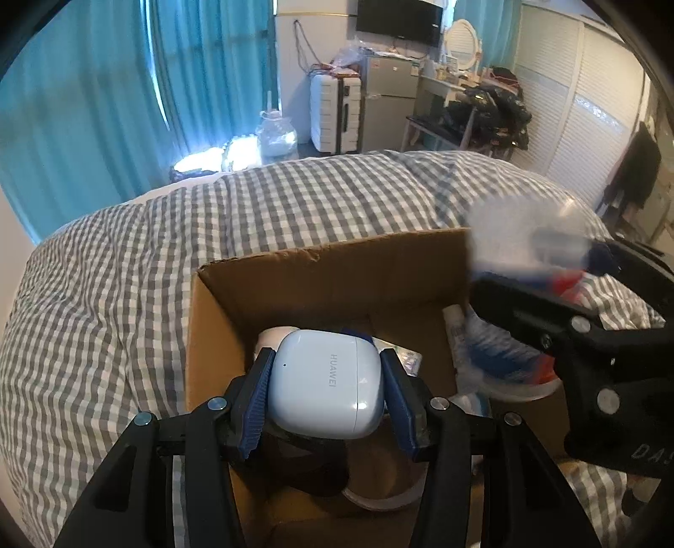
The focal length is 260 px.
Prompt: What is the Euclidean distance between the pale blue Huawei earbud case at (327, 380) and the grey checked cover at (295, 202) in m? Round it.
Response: 0.25 m

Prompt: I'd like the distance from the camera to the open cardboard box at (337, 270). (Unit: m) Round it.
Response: 0.17 m

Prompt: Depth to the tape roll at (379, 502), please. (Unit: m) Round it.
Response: 0.15 m

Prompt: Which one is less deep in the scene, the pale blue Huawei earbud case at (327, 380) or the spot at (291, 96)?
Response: the pale blue Huawei earbud case at (327, 380)

